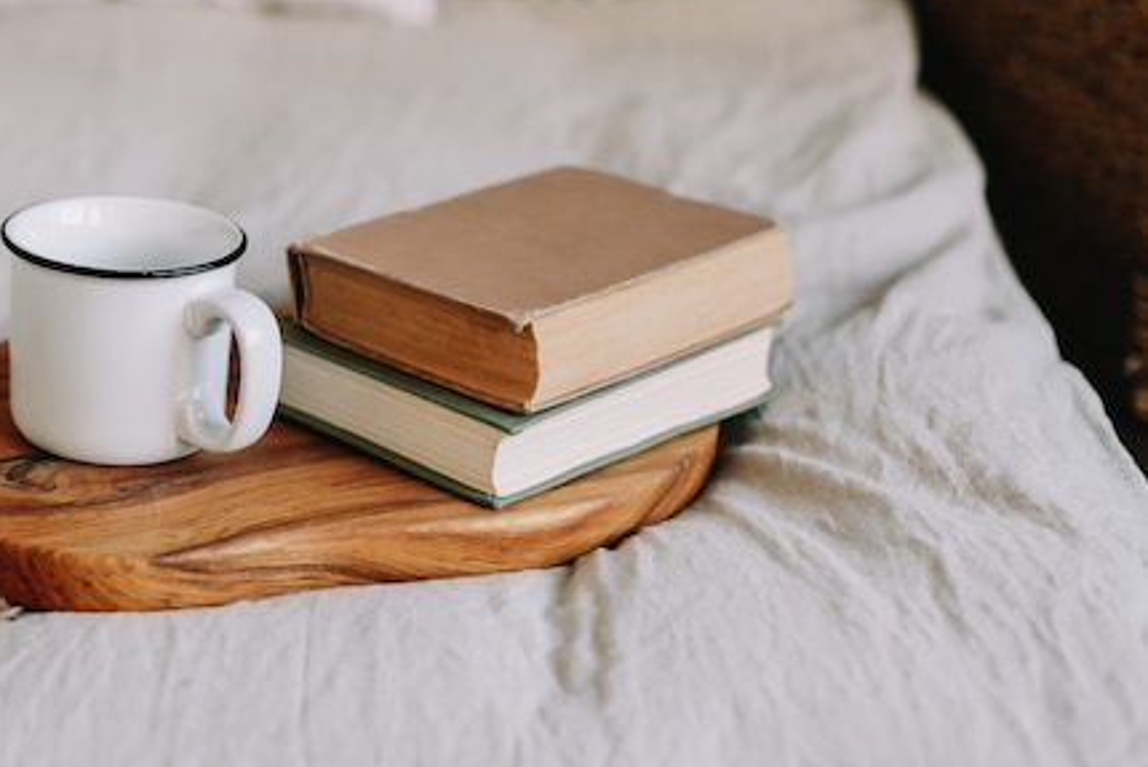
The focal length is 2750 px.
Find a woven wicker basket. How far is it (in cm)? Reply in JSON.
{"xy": [1050, 73], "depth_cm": 137.1}
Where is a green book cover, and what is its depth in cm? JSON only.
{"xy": [495, 434], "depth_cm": 93.4}
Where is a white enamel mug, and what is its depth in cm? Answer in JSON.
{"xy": [134, 330], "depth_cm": 93.9}
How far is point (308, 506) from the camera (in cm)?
94.2
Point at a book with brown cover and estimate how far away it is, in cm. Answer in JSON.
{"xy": [540, 281], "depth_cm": 95.6}
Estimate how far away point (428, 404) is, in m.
0.954
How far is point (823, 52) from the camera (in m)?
1.459
